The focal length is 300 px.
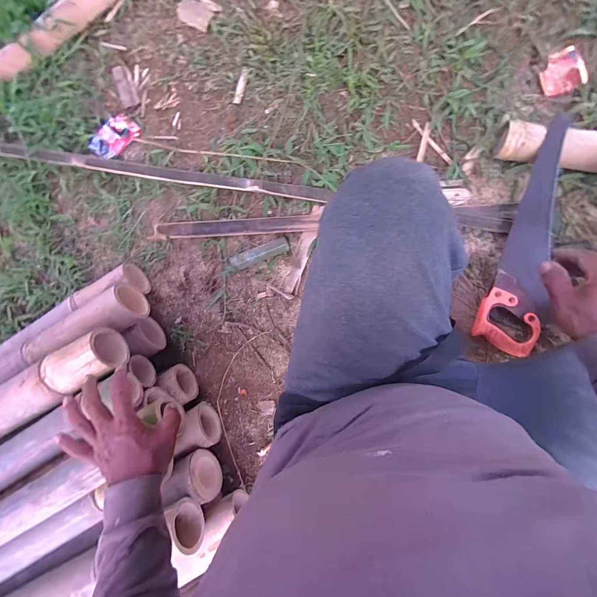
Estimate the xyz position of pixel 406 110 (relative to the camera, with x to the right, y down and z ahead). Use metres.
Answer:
(0.245, -0.426, 0.685)

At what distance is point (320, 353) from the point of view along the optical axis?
0.341 meters

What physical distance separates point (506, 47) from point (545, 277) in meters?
0.596

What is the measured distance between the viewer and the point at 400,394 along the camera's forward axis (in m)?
0.309

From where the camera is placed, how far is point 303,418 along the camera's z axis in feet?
1.257

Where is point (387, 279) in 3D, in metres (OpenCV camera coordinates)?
(0.077, -0.016, 0.264)

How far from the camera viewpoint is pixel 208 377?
27.71 inches

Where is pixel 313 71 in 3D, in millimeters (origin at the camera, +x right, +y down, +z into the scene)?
(35, -529, 707)

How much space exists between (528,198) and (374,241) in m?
0.544

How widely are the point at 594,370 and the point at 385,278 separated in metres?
0.305

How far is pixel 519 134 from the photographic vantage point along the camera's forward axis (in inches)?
23.55

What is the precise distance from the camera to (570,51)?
2.106ft

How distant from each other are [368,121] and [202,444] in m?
0.780

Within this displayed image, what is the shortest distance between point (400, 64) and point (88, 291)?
0.863 metres

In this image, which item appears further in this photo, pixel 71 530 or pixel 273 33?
pixel 273 33

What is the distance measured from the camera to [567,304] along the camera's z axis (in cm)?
36.4

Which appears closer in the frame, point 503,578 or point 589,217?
point 503,578

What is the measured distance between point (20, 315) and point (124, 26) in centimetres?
80.6

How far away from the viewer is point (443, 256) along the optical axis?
0.911ft

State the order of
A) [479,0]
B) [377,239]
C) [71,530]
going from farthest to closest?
[479,0]
[71,530]
[377,239]

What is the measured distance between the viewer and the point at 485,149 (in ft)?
2.169

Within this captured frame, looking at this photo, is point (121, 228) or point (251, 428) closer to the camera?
point (251, 428)

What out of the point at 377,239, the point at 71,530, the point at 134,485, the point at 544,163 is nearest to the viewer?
the point at 377,239
